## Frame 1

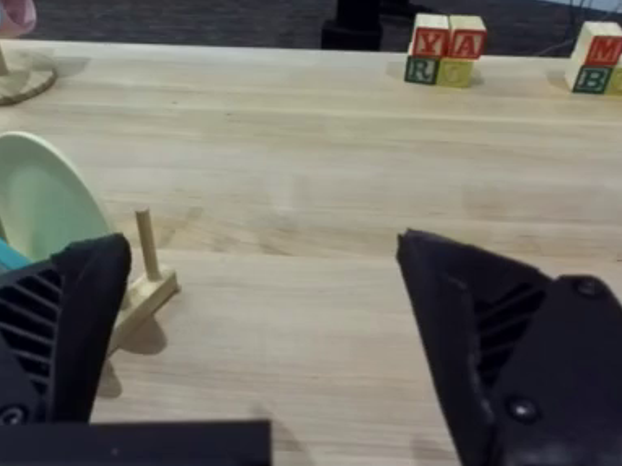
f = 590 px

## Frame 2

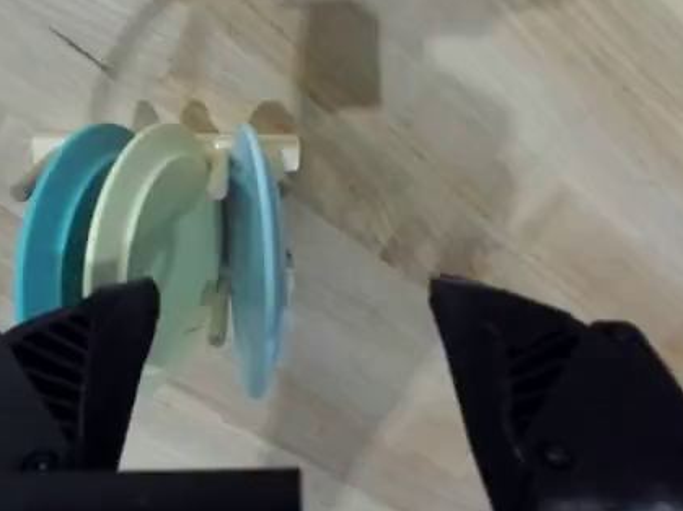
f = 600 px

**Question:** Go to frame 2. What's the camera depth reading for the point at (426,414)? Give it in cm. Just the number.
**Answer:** 38.0

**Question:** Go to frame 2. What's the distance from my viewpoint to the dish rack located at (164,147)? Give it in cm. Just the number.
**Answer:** 22.2

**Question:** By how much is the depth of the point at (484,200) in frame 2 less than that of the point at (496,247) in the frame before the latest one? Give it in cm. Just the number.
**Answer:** 9.3

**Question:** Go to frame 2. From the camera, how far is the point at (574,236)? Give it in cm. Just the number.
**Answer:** 34.5

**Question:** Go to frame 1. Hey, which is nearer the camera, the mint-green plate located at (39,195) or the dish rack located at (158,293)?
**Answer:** mint-green plate

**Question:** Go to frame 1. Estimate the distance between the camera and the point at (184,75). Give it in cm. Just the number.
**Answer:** 57.9

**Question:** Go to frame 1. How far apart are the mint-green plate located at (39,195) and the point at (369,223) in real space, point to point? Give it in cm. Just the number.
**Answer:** 22.6

